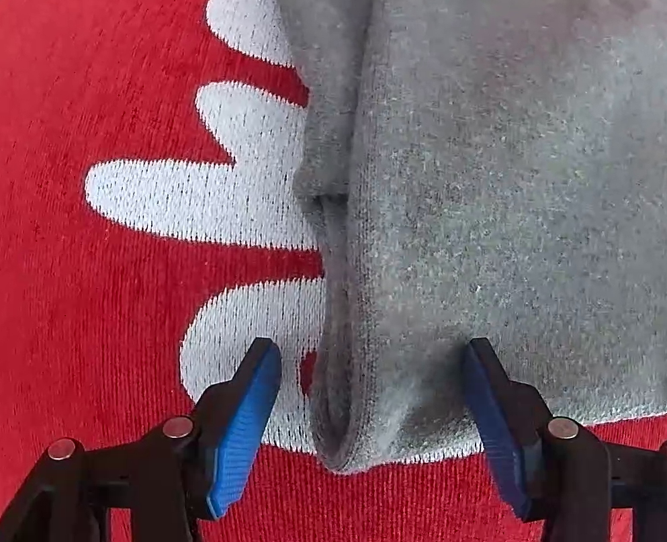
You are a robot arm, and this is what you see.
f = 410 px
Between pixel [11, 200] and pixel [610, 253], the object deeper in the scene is pixel [11, 200].
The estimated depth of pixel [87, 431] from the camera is five inches.
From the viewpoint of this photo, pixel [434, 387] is four inches away.
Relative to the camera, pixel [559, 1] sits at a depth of five inches.
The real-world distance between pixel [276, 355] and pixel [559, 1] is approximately seven inches.
